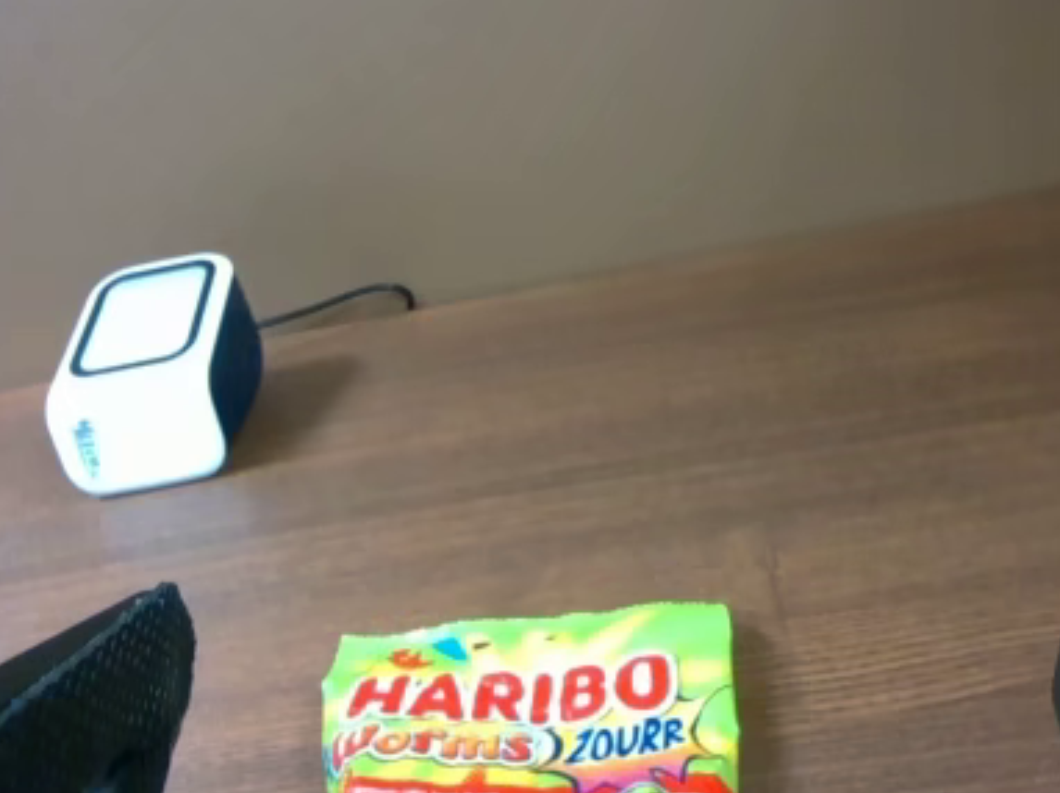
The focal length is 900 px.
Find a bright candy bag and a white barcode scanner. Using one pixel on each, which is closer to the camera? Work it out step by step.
Bright candy bag: at (567, 711), depth ~ 28.0 cm
White barcode scanner: at (162, 367), depth ~ 47.6 cm
Comparison: 28.0 < 47.6
Closer: bright candy bag
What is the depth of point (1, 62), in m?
0.549
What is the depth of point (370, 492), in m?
0.450
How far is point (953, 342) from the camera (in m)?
0.481
